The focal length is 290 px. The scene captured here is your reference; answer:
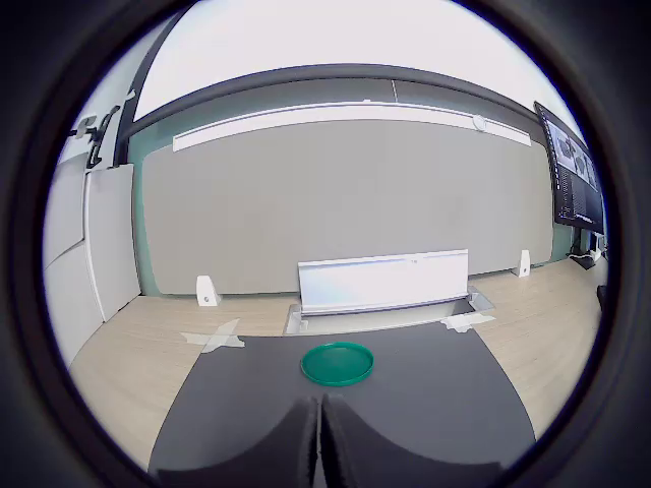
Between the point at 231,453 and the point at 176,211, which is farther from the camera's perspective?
the point at 176,211

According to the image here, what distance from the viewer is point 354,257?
508 mm

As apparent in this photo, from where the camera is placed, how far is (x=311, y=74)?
0.41 m

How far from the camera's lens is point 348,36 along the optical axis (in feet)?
1.23

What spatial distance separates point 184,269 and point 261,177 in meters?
0.24

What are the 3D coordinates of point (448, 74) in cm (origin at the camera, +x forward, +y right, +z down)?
(39.3, 24.0, -35.7)

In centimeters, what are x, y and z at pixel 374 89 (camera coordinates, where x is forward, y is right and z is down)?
(45.7, 8.9, -31.2)

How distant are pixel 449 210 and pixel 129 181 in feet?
2.32

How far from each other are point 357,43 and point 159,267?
0.62 metres

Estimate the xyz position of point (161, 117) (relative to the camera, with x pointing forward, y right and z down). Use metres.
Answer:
(0.415, -0.356, -0.287)

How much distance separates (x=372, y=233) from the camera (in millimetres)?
496

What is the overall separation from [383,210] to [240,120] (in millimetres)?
303

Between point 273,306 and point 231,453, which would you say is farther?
point 273,306

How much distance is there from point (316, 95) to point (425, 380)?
0.49 m

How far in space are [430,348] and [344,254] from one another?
0.23 metres

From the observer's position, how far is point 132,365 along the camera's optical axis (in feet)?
0.92

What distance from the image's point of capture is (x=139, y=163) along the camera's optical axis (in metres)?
0.48

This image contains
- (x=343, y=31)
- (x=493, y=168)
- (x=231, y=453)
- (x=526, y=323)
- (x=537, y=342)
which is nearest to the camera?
(x=231, y=453)

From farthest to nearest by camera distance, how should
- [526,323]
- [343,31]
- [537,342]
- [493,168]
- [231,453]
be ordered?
[493,168] → [343,31] → [526,323] → [537,342] → [231,453]

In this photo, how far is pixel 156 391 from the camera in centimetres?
24.0

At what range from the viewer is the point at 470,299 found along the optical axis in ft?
1.56

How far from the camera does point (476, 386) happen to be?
0.774 feet
